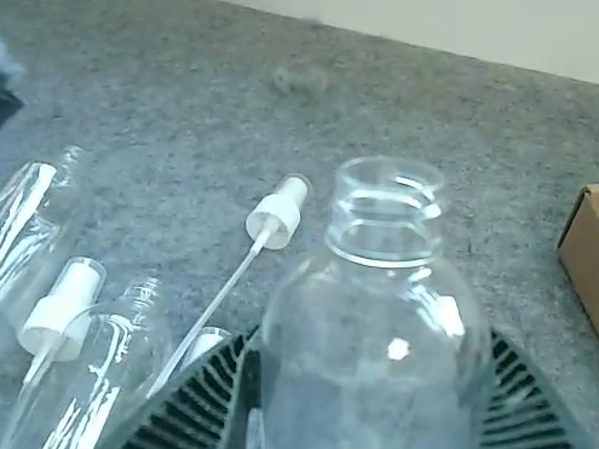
Point x=554, y=230 is more remote from the camera than point x=363, y=311 by 17.5 cm.
How much farther point x=237, y=115 is than point x=341, y=418 from the camera: 25.7 cm.
Measured from the camera, point x=597, y=387 is 21.0 cm away.
Relative to the camera, point x=126, y=193 sits at a depth of 30.3 cm.
The image puts point x=514, y=300 at a depth of 24.3 cm.
The 3D distance between point x=341, y=418 and point x=554, y=230 comes to 21.7 cm.
